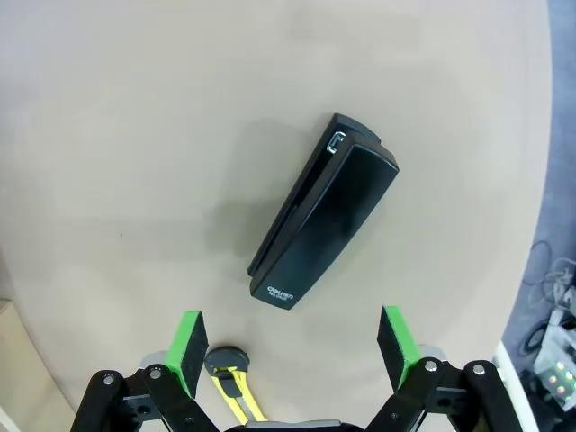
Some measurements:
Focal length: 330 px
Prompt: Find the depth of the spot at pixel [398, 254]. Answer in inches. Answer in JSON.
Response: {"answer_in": 8.8}

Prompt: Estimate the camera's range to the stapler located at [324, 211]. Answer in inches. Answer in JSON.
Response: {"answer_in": 6.2}

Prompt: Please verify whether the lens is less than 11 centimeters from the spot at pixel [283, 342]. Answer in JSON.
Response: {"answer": false}

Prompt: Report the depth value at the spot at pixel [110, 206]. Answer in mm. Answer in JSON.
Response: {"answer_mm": 197}

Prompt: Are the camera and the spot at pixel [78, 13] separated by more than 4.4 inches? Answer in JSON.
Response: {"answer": true}

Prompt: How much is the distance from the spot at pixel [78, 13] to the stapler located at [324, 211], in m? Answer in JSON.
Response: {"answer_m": 0.197}

